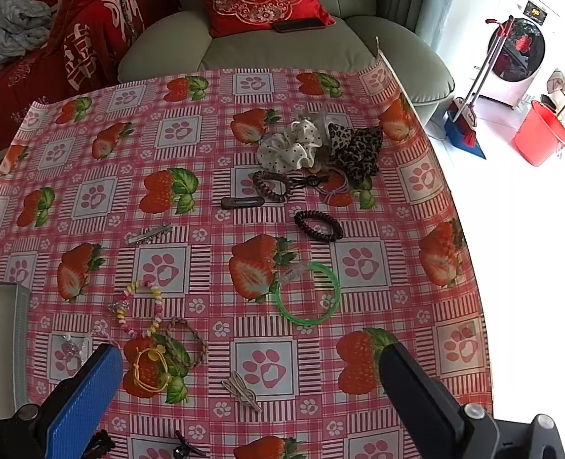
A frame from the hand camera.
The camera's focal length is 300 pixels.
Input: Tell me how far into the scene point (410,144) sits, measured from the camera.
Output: 45 centimetres or so.
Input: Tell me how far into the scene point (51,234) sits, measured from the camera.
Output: 38 centimetres or so.
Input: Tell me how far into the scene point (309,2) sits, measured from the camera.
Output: 85 centimetres or so.
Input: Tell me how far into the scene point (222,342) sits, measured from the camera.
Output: 33 centimetres or so.
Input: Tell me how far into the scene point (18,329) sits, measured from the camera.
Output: 28 centimetres or so.
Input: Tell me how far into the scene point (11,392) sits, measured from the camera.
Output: 25 centimetres or so.
